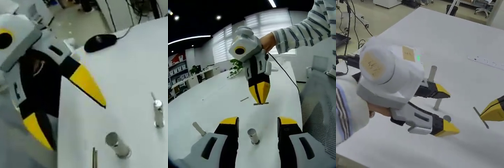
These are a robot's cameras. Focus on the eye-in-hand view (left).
Is the spot at 97,11 nearer to the camera than the spot at 9,26, or the other way round?
[A] the spot at 97,11
[B] the spot at 9,26
Answer:
[B] the spot at 9,26
Estimate the real-world distance between the spot at 97,11 and the spot at 52,17.
[A] 109.4 centimeters
[B] 27.4 centimeters
[C] 218.5 centimeters
[D] 54.8 centimeters
Answer:
[C] 218.5 centimeters
Let me know the depth of the spot at 119,87.
[A] 17.8 centimeters
[B] 54.0 centimeters
[C] 10.2 centimeters
[D] 31.0 centimeters
Answer:
[D] 31.0 centimeters
Note to self: check how much farther the spot at 52,17 is from the camera than the spot at 71,33.
[A] 186.4 centimeters
[B] 262.2 centimeters
[C] 368.9 centimeters
[D] 518.9 centimeters
Answer:
[A] 186.4 centimeters
What distance separates the spot at 95,65 from the camera?
[A] 40.7 centimeters
[B] 10.2 centimeters
[C] 20.4 centimeters
Answer:
[A] 40.7 centimeters
how far apart the spot at 71,33 and the spot at 162,85
[A] 290.2 centimeters
[B] 186.4 centimeters
[C] 119.7 centimeters
Answer:
[A] 290.2 centimeters
Need depth of the spot at 162,85 from the camera.
[A] 38.4 centimeters
[B] 56.5 centimeters
[C] 26.1 centimeters
Answer:
[C] 26.1 centimeters
